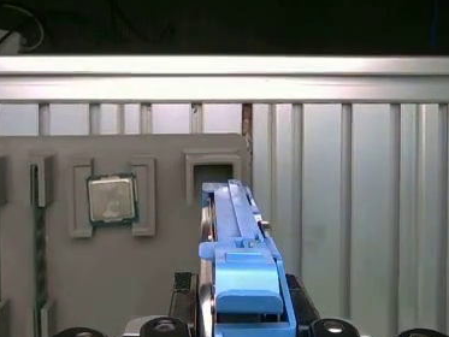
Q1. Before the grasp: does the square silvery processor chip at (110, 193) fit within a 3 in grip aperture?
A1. yes

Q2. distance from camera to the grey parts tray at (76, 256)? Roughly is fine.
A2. 37 cm

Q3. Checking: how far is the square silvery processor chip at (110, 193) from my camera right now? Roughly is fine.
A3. 35 cm

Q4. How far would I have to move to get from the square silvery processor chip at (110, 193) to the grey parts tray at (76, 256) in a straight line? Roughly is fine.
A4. 6 cm

